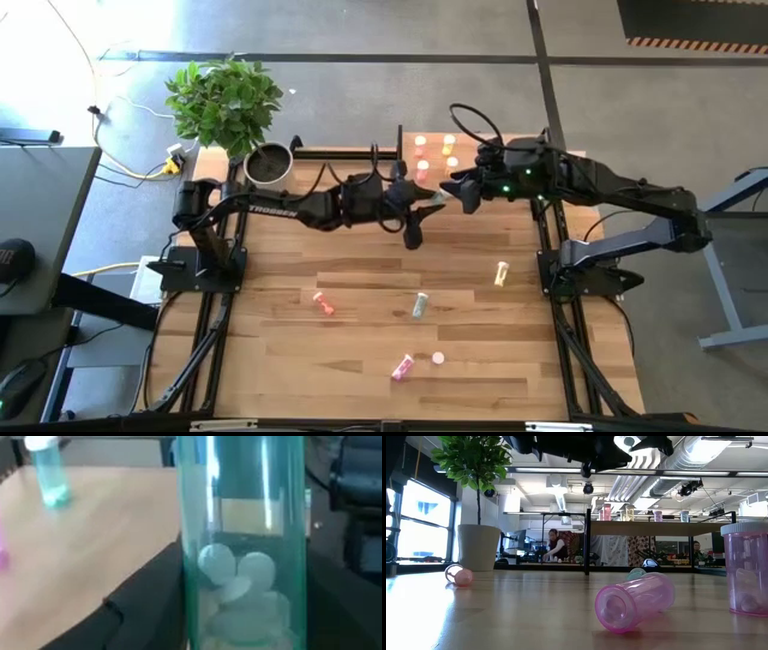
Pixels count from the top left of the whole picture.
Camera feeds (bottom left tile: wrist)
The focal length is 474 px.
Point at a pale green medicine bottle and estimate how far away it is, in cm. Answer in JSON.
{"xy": [241, 496], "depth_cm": 8.7}
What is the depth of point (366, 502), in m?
0.444
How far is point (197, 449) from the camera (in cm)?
8.9
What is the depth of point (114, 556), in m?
0.333
